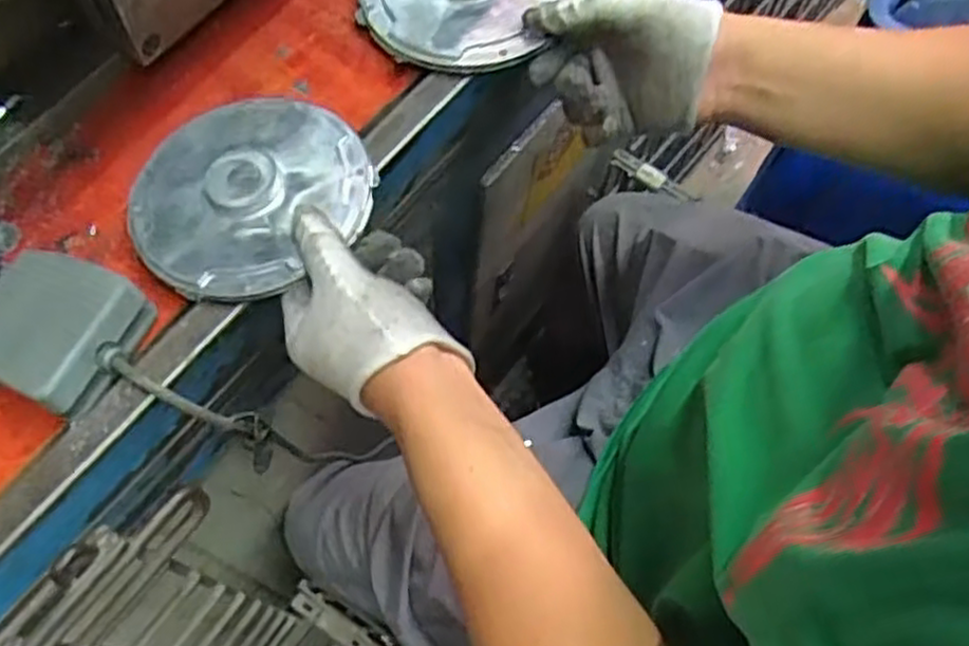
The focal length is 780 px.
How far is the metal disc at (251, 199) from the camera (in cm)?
45.3
